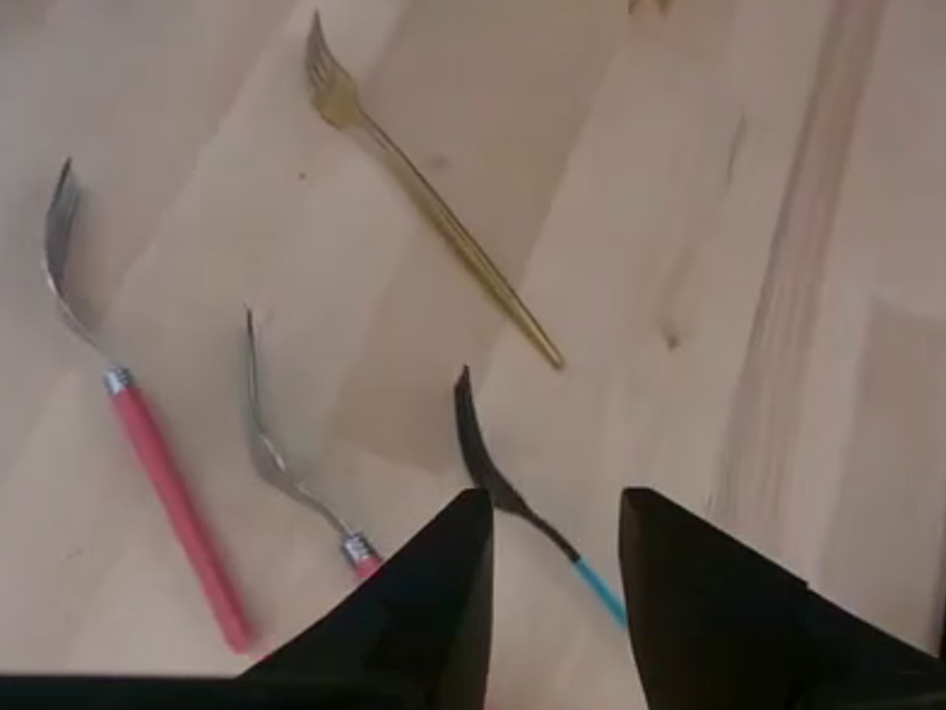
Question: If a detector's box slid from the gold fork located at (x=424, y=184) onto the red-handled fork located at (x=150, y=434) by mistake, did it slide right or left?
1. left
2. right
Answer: 1

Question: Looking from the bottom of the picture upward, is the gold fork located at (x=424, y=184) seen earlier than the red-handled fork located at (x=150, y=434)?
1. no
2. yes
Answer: 1

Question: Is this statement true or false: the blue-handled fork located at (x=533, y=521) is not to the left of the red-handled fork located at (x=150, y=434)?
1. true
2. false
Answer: 1

